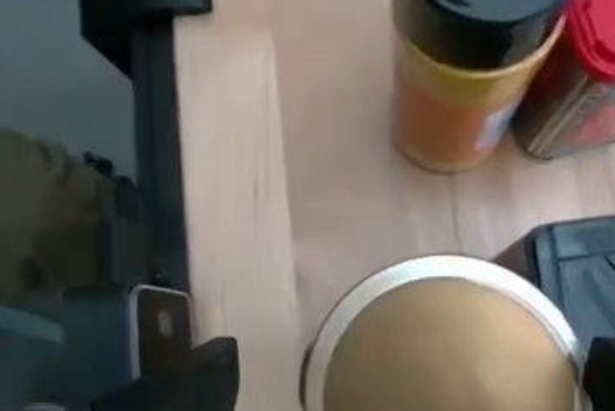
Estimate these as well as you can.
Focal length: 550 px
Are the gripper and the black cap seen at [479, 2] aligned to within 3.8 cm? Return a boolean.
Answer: false
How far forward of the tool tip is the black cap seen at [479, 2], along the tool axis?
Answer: 39 mm
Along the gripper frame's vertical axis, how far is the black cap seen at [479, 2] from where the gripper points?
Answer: 67 mm up
